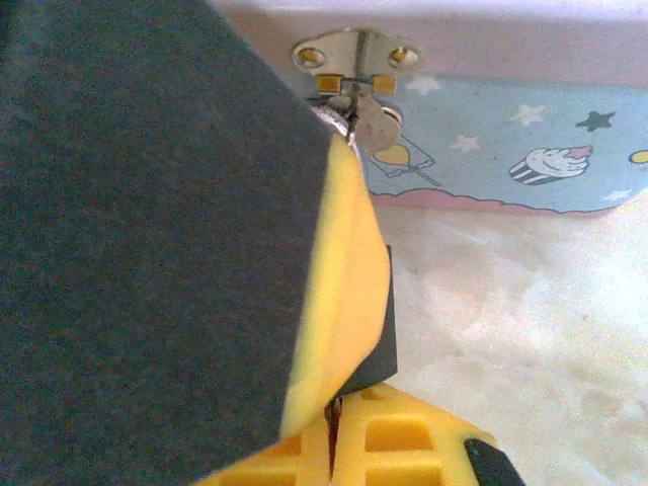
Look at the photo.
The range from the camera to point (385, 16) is 0.065 m.
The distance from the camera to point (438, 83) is 0.079 m.
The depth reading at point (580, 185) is 0.107 m.
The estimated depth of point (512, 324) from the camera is 0.115 m.
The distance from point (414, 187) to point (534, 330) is 0.054 m.
